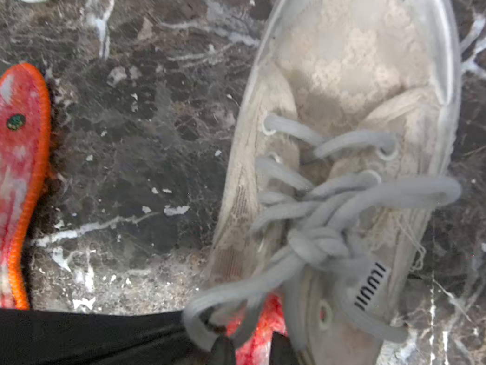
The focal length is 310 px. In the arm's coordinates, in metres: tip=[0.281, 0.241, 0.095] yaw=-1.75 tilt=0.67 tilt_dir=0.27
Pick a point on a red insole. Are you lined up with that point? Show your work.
Red insole: at (261, 325)
Spot straight below the gripper: (254, 340)
Offset right in the image ≈ 0.001 m
Offset up in the image ≈ 0.002 m
Image right, in the arm's axes = (cos(yaw), sin(yaw)) = (cos(-1.75), sin(-1.75)) = (-0.178, -0.984)
Image up, in the arm's axes = (-sin(yaw), cos(yaw)) = (0.984, -0.178)
Move = offset right × image right + offset up × image up = 0.001 × (-0.178, -0.984) + 0.002 × (0.984, -0.178) = (0.002, -0.001) m
Goal = tip + move = (0.281, 0.241) + (0.002, -0.001) = (0.283, 0.240) m
Length of the move = √(0.002² + (-0.001)²) = 0.002 m
Lined up (within 0.02 m)? 0.002 < 0.02, so yes
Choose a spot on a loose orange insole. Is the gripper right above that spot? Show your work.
Loose orange insole: at (9, 180)
Spot straight below the gripper: (254, 340)
Offset right in the image ≈ -0.208 m
Offset up in the image ≈ 0.058 m
Image right, in the arm's axes = (cos(yaw), sin(yaw)) = (cos(-1.75), sin(-1.75)) = (-0.178, -0.984)
Image up, in the arm's axes = (-sin(yaw), cos(yaw)) = (0.984, -0.178)
Move = offset right × image right + offset up × image up = -0.208 × (-0.178, -0.984) + 0.058 × (0.984, -0.178) = (0.094, 0.194) m
Goal = tip + move = (0.281, 0.241) + (0.094, 0.194) = (0.375, 0.435) m
Length of the move = √(0.094² + 0.194²) = 0.216 m
Lined up (within 0.02 m)? 0.216 ≥ 0.02, so no
